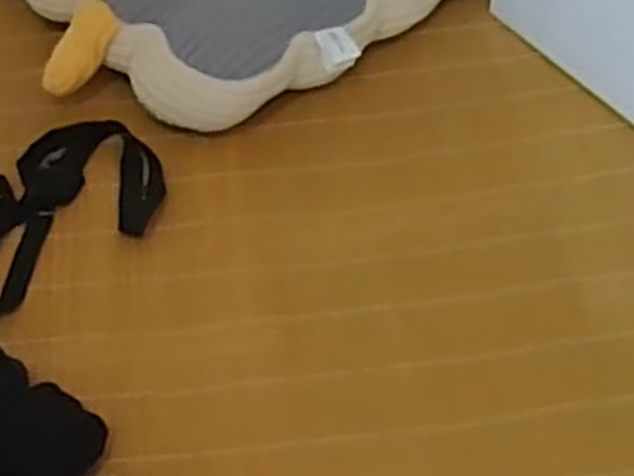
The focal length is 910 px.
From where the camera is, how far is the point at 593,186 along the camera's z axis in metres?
0.771

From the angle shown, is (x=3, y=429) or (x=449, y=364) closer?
(x=3, y=429)

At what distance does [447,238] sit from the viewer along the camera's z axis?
28.73 inches

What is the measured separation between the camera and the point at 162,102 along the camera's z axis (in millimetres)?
790

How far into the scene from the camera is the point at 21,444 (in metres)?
0.600

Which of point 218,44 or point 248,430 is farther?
point 218,44

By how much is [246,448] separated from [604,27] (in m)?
0.478

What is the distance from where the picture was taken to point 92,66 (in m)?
0.799

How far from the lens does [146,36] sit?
2.587ft

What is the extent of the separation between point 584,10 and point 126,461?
0.545 meters

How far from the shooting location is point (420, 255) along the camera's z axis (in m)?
0.719

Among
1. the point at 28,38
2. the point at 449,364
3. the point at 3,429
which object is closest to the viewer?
the point at 3,429

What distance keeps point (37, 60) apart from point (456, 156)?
402 millimetres

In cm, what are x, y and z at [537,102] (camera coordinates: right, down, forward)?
(19.5, -12.0, 83.1)

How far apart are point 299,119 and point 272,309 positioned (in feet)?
0.643

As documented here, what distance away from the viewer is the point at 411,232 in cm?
73.3

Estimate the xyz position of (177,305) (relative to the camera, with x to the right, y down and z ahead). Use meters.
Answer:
(-0.108, 0.052, 0.696)

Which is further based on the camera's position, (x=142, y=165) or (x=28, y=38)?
(x=28, y=38)

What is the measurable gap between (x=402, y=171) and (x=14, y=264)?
1.077 feet

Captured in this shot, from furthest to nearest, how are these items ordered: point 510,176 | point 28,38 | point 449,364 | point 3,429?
point 28,38
point 510,176
point 449,364
point 3,429

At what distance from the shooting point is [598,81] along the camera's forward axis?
0.840 m

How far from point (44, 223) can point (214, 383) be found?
0.210m

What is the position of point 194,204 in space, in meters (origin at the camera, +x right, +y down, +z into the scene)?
(-0.103, -0.028, 0.754)
